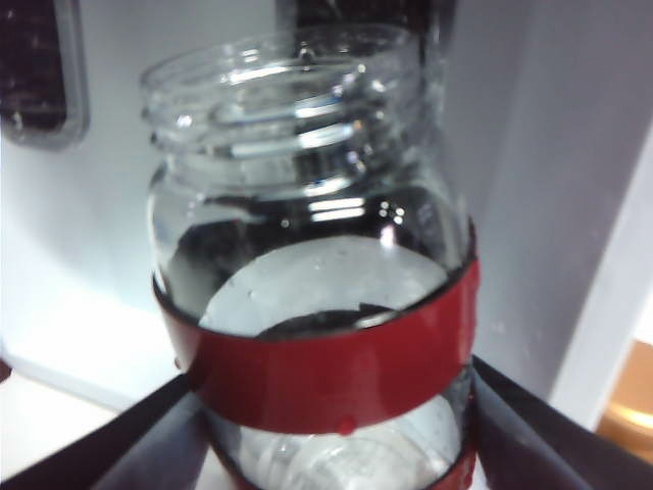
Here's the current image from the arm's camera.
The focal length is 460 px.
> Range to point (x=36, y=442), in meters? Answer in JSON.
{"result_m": 0.197}
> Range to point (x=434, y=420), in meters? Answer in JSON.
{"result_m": 0.079}
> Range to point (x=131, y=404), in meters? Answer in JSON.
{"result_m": 0.196}
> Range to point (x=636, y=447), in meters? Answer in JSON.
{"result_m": 0.133}
